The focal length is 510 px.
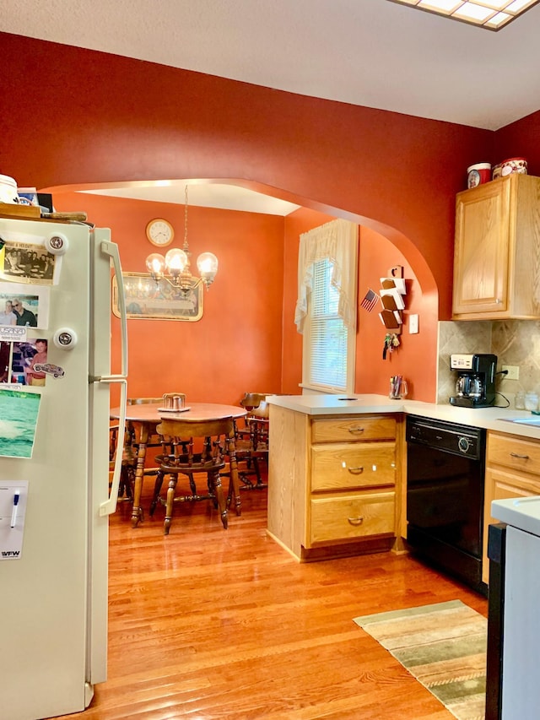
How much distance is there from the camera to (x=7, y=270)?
162 centimetres

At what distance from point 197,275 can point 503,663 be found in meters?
4.77

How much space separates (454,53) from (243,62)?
104cm

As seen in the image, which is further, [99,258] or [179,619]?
[179,619]

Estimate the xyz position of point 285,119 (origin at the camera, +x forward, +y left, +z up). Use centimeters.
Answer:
(293, -9, 138)

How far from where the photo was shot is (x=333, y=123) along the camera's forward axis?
3.05 metres

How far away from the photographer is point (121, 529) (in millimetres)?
3562

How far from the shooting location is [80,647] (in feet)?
5.72

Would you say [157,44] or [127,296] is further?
[127,296]

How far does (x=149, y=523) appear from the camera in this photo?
12.1ft

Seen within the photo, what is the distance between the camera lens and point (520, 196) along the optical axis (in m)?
2.83

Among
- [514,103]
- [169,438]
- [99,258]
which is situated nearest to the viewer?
[99,258]

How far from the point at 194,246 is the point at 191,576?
3423 mm

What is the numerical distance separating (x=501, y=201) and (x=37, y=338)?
256 centimetres

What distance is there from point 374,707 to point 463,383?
1933 millimetres

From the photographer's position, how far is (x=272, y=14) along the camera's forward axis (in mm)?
2209

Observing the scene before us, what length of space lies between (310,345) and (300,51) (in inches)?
117

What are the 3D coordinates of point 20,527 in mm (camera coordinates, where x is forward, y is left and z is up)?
(1654, 807, -543)

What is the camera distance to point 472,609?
251cm

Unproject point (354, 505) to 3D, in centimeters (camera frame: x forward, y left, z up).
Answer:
(308, -51, -88)

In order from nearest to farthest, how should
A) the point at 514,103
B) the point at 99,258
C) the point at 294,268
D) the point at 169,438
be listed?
the point at 99,258
the point at 514,103
the point at 169,438
the point at 294,268

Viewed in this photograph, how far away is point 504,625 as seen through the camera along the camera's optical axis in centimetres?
96
